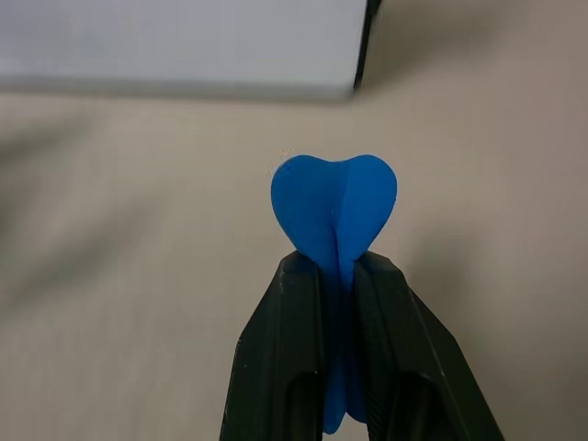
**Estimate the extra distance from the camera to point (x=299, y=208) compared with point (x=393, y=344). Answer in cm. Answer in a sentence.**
Behind point (x=393, y=344), at a greater camera distance, sits point (x=299, y=208), by 2.5 centimetres.

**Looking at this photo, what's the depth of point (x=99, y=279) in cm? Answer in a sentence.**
Seen from the camera, point (x=99, y=279) lies at a depth of 18.5 centimetres.

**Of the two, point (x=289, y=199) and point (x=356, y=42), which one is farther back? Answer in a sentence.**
Of the pair point (x=289, y=199) and point (x=356, y=42), the one farther out is point (x=356, y=42).

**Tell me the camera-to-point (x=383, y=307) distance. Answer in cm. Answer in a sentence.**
The range from the camera to point (x=383, y=307) is 6.8 centimetres.

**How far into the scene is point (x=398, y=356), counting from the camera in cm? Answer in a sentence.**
From where the picture was taken, point (x=398, y=356) is about 6.0 centimetres away.

